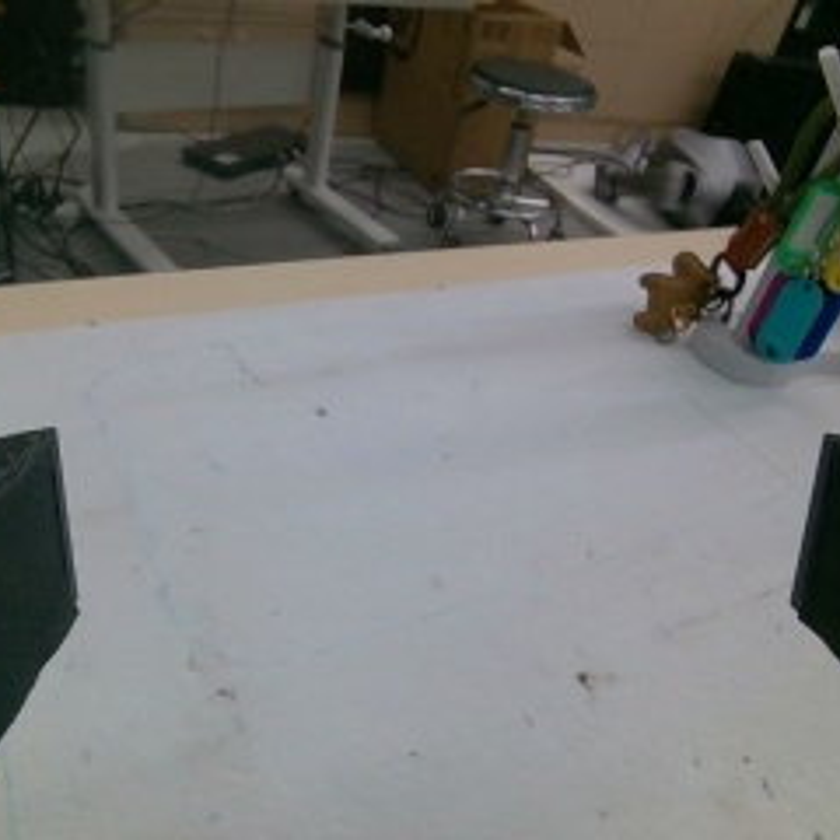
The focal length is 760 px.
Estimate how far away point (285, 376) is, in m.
0.35
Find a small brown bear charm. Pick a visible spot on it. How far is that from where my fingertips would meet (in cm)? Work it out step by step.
Where the fingertips would meet: pixel (426, 462), depth ≈ 11.2 cm
Small brown bear charm: pixel (680, 292), depth ≈ 42.7 cm
Ahead = object depth − fingertip depth = 42.7 − 11.2 = 31.5 cm
Right of the fingertips ≈ 17.4 cm
Down from the fingertips ≈ -7.7 cm
Total distance = √(ahead² + right² + down²) = √(31.5² + 17.4² + (-7.7)²) = 36.8 cm
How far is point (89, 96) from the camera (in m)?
1.61
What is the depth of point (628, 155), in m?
2.54
